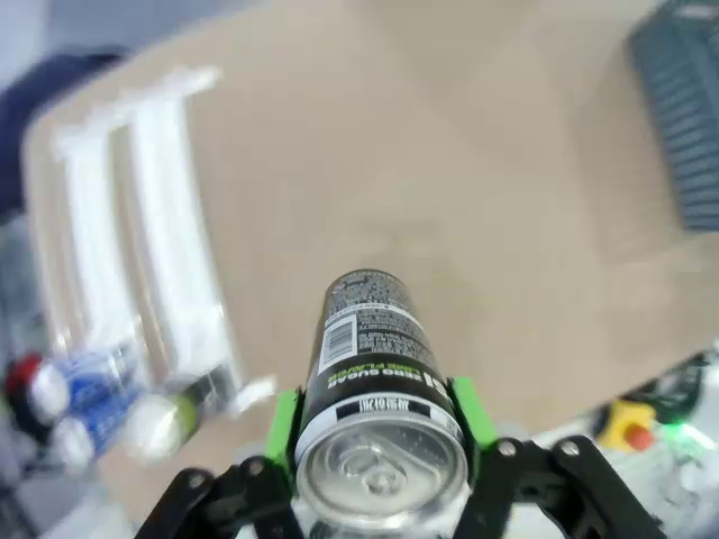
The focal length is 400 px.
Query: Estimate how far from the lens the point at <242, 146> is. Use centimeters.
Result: 41.9 cm
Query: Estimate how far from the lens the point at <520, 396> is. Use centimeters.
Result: 43.2 cm
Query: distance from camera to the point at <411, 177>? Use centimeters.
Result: 42.0 cm
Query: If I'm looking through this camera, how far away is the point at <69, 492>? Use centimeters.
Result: 135.2 cm
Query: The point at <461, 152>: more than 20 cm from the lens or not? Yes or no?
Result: yes
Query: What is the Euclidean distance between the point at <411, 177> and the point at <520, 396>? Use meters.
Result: 0.274 m
